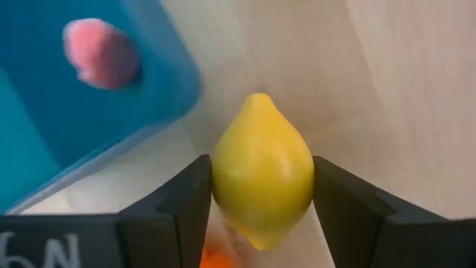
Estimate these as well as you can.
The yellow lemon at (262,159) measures 0.044 metres across.
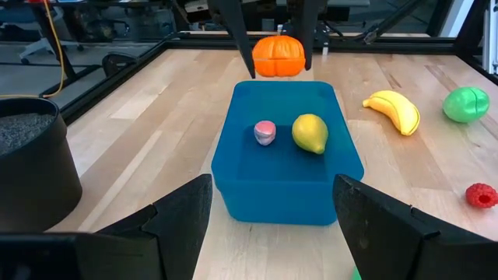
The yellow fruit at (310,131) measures 0.044 metres across.
